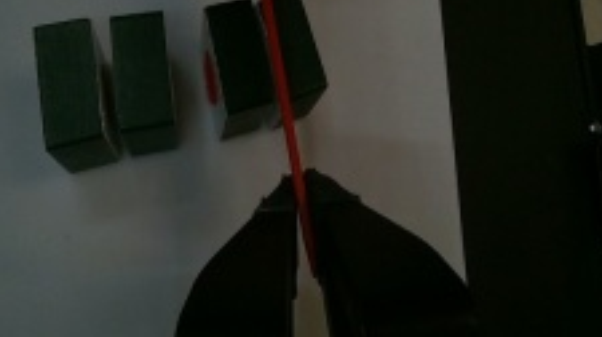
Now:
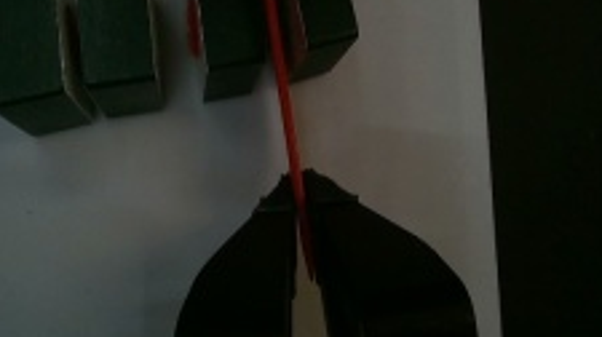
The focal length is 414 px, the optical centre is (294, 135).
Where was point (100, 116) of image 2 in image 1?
[125, 155]
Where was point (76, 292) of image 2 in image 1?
[105, 304]
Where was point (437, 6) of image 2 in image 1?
[409, 55]
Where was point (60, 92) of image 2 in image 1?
[99, 135]
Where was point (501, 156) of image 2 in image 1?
[469, 182]
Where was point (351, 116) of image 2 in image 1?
[337, 150]
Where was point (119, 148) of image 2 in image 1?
[141, 182]
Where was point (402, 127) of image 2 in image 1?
[381, 158]
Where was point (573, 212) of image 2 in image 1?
[535, 229]
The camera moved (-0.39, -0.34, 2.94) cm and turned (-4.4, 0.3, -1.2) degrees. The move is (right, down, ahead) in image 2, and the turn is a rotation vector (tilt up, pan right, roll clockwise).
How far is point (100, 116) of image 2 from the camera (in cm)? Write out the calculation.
Same point in image 1: (125, 155)
Lens distortion: small
Without the rotation = (125, 155) rotated by (4.4, -0.3, 1.2) degrees = (122, 120)
Disparity in x = 122 - 100 = 22 px
Pixels from centre = 122 - 294 = -172 px
Depth = (focal length * move right - pixels from centre * move ahead) / disparity = (414 * (-0.39) - (-172) * 2.94) / 22 = (-161.46 - (-505.68)) / 22 = 344.22 / 22 = 15.6 cm
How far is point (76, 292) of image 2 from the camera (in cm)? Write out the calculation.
Same point in image 1: (105, 304)
Lens distortion: small, but non-square pixels can throw off triangulation
Estimated depth: about 13.9 cm
